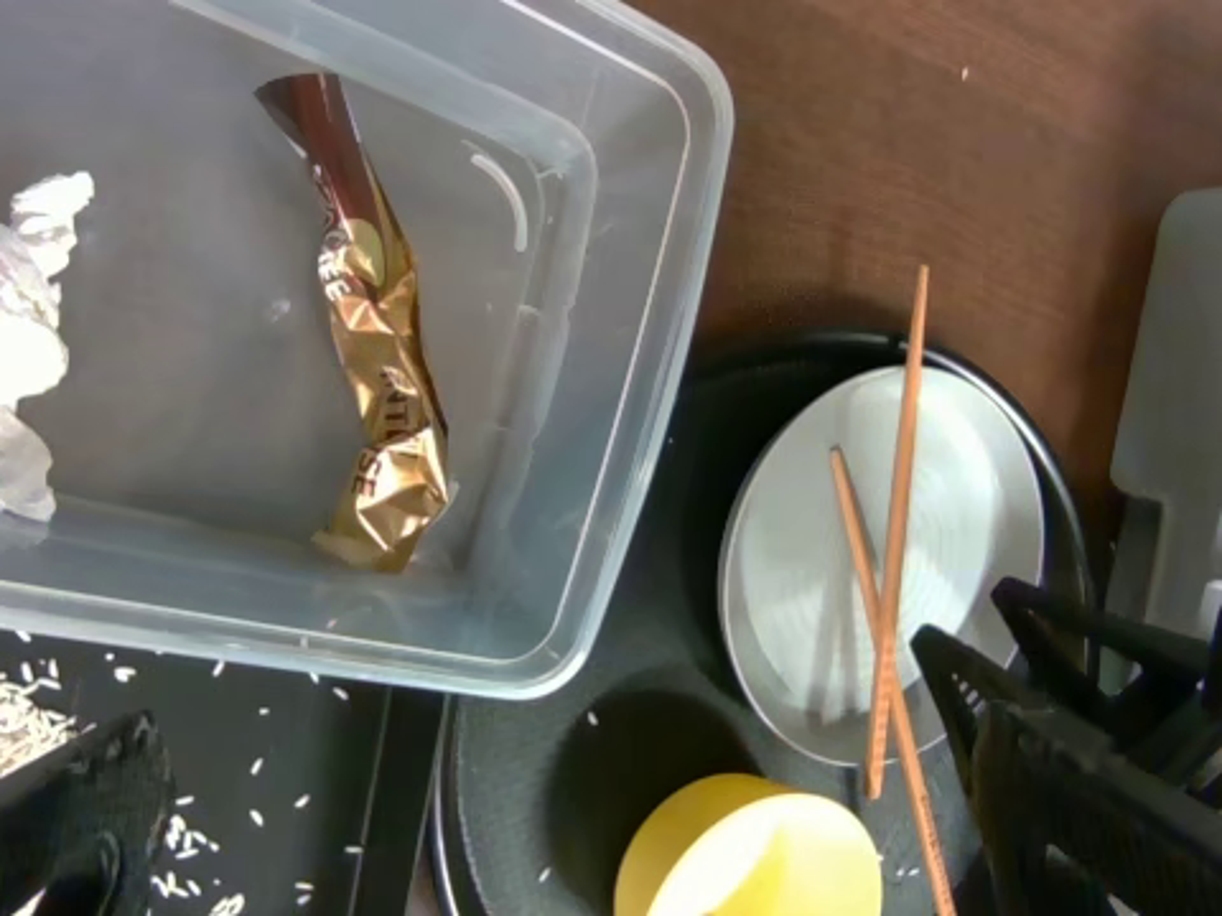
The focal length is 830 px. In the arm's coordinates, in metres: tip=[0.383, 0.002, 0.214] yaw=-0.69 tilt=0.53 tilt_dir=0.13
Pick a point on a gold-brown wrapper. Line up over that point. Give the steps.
Gold-brown wrapper: at (398, 497)
Going straight down, the gripper lands at: (355, 516)
Error right in the image ≈ 0.013 m
Error up in the image ≈ 0.007 m
Image right, in the arm's axes = (cos(yaw), sin(yaw)) = (cos(-0.69), sin(-0.69)) = (0.771, -0.637)
Image up, in the arm's axes = (-sin(yaw), cos(yaw)) = (0.637, 0.771)
Move = error right × image right + error up × image up = 0.013 × (0.771, -0.637) + 0.007 × (0.637, 0.771) = (0.014, -0.003) m
Goal = tip + move = (0.383, 0.002) + (0.014, -0.003) = (0.397, -0.001) m
Distance to move = √(0.014² + (-0.003)²) = 0.014 m
Lined up to begin with (within 0.02 m)? 0.014 < 0.02, so yes
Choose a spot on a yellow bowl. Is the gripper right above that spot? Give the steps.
Yellow bowl: at (747, 848)
Going straight down, the gripper lands at: (355, 516)
Error right in the image ≈ 0.179 m
Error up in the image ≈ -0.168 m
Image right, in the arm's axes = (cos(yaw), sin(yaw)) = (cos(-0.69), sin(-0.69)) = (0.771, -0.637)
Image up, in the arm's axes = (-sin(yaw), cos(yaw)) = (0.637, 0.771)
Move = error right × image right + error up × image up = 0.179 × (0.771, -0.637) + (-0.168) × (0.637, 0.771) = (0.031, -0.244) m
Goal = tip + move = (0.383, 0.002) + (0.031, -0.244) = (0.414, -0.242) m
Distance to move = √(0.031² + (-0.244)²) = 0.246 m
Lined up (within 0.02 m)? 0.246 ≥ 0.02, so no
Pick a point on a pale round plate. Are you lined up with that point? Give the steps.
Pale round plate: at (787, 596)
Going straight down, the gripper lands at: (355, 516)
Error right in the image ≈ 0.195 m
Error up in the image ≈ -0.049 m
Image right, in the arm's axes = (cos(yaw), sin(yaw)) = (cos(-0.69), sin(-0.69)) = (0.771, -0.637)
Image up, in the arm's axes = (-sin(yaw), cos(yaw)) = (0.637, 0.771)
Move = error right × image right + error up × image up = 0.195 × (0.771, -0.637) + (-0.049) × (0.637, 0.771) = (0.119, -0.162) m
Goal = tip + move = (0.383, 0.002) + (0.119, -0.162) = (0.502, -0.160) m
Distance to move = √(0.119² + (-0.162)²) = 0.201 m
Lined up (within 0.02 m)? 0.201 ≥ 0.02, so no
